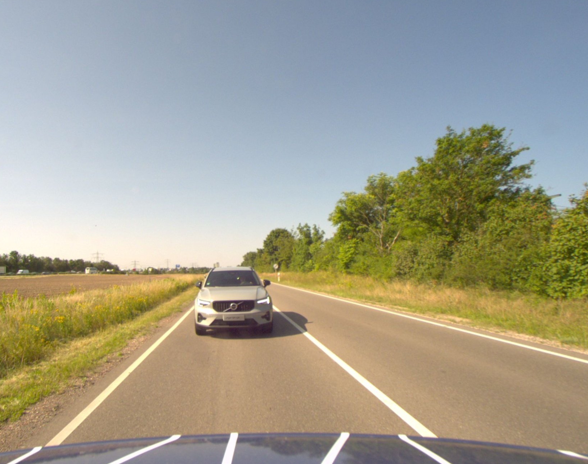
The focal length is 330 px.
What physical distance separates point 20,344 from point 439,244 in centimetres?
1579

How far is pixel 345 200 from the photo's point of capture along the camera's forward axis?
31.7 metres

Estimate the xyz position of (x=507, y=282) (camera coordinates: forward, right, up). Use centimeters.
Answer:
(1215, 682, -175)

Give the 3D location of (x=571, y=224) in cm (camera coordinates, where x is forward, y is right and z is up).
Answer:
(1053, 732, 9)

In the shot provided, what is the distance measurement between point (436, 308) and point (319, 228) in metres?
28.9

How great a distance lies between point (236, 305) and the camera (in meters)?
6.86

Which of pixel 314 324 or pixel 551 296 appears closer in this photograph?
pixel 314 324

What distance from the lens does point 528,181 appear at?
1601cm

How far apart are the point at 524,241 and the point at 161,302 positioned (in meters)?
15.4

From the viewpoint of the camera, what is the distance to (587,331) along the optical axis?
8619 mm

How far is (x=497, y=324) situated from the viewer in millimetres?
9819

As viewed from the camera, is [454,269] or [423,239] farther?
[423,239]

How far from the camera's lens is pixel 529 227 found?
43.8 feet

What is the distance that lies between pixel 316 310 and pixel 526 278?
644 centimetres

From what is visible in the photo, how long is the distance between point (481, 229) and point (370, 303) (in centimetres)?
553

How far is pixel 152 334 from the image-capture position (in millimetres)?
7930

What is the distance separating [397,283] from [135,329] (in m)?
14.4

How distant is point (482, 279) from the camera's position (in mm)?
13147

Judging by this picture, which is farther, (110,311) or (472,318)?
(472,318)

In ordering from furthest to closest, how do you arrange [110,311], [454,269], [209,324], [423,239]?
[423,239], [454,269], [110,311], [209,324]

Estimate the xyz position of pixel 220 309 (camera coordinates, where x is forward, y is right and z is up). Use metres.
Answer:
(6.80, -1.63, -1.68)

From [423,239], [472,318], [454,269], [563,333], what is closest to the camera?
[563,333]

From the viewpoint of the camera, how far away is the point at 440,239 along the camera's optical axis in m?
17.2
